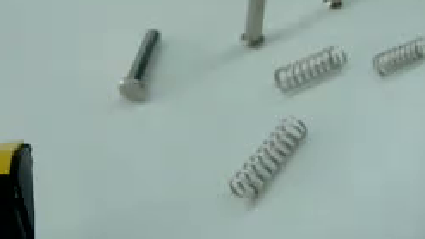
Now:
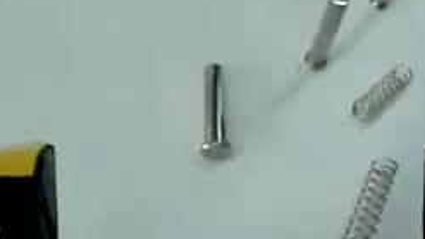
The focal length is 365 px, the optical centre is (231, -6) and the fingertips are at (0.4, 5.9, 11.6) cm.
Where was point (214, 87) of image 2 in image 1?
[149, 47]
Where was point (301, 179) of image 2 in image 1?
[207, 127]
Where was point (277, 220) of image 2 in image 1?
[173, 157]
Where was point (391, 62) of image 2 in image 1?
[327, 45]
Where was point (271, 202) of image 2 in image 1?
[172, 140]
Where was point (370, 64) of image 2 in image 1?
[309, 47]
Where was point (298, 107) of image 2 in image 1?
[225, 74]
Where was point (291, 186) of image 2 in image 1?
[195, 131]
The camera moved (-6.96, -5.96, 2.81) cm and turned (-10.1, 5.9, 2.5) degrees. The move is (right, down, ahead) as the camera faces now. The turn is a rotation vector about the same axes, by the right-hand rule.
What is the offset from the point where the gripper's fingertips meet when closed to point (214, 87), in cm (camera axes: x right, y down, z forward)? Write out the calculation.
Same point in image 1: (149, 47)
Lens distortion: small
Corrected for the turn = (149, 47) rotated by (10.1, -5.9, -2.5) degrees = (111, -13)
Parallax in x = 111 - 214 = -103 px
Pixels from centre = 111 - 231 = -120 px
Depth = (focal length · move right - pixels from centre · move ahead) / parallax = (365 · (-6.96) - (-120) · 2.81) / (-103) = (-2540.4 - (-337.2)) / (-103) = -2203.2 / (-103) = 21.4 cm
Right of the camera = (x - centre x) · depth / focal length = (214 - 231) · 21.4 / 365 = -1.0 cm
Down from the camera = (y - centre y) · depth / focal length = (87 - (-6)) · 21.4 / 365 = 5.5 cm
From the fingertips = (right, down, depth) - fingertips = (-1.0, 5.5, 21.4) - (0.4, 5.9, 11.6) = (-1.4, -0.4, 9.8) cm
Between the fingers? no
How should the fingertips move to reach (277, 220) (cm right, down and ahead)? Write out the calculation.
Same point in image 1: (173, 157)
Lens distortion: too large to triangulate
Estimated depth ≈ 15.9 cm
Right of the camera ≈ 2.4 cm
Down from the camera ≈ 11.6 cm
From the fingertips = (right, down, depth) - fingertips = (2.4, 11.6, 15.9) - (0.4, 5.9, 11.6) = (2.0, 5.7, 4.3) cm
Between the fingers? no
